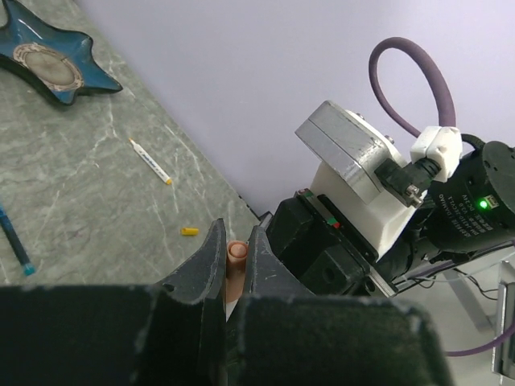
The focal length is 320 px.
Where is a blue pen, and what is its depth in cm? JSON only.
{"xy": [29, 269], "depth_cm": 35.7}
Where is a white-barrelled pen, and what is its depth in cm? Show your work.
Location: (138, 149)
Edges: (129, 138), (170, 183)
Size in the image = √((170 − 129)² + (183 − 138)²) = 61 px
Real size ≈ 11.4 cm
Distance from the camera = focal length × real size / size in the image = 320 × 11.4 / 61 = 59.8 cm
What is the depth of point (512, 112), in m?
0.553
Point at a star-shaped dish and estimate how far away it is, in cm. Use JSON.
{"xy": [47, 55], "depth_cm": 54.5}
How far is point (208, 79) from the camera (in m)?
0.716
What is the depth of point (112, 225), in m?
0.469
